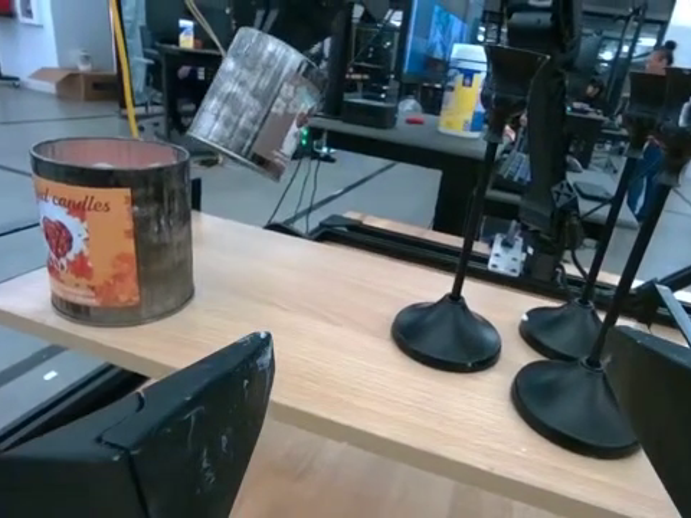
Prompt: For a 1 inch opening, is the orange label narrow enough?
A. No
B. Yes
Response: A

Prompt: Distance of the orange label from the lens?
A. 1.6 inches
B. 5.0 inches
C. 8.8 inches
D. 2.9 inches
Response: C

